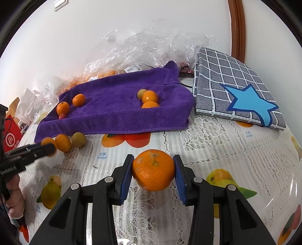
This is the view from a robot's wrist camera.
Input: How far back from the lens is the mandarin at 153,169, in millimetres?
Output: 94 millimeters or so.
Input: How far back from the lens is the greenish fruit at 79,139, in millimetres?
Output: 169 millimeters or so.
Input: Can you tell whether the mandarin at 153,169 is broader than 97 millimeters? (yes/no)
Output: No.
